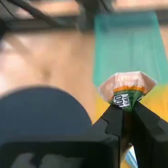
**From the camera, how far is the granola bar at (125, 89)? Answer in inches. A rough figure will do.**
approximately 4 in

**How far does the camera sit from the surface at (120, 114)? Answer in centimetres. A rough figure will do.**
approximately 8 cm

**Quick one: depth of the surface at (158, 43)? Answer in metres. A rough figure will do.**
approximately 0.41 m

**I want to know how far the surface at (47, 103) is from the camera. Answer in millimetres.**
approximately 441 mm

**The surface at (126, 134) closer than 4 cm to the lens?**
no

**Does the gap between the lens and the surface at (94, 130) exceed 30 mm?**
yes

